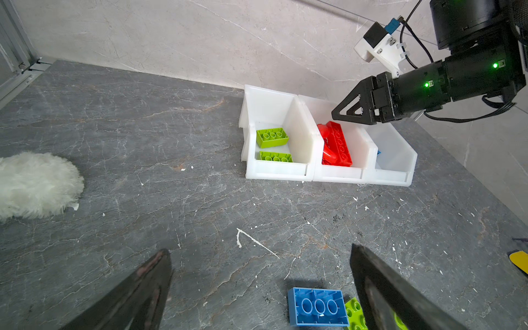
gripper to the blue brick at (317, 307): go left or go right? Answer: right
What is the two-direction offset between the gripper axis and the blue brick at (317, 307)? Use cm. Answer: right 6.4cm; down 15.7cm
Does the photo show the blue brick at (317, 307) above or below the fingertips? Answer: below
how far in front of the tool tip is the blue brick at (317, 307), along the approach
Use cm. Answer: 5.8cm
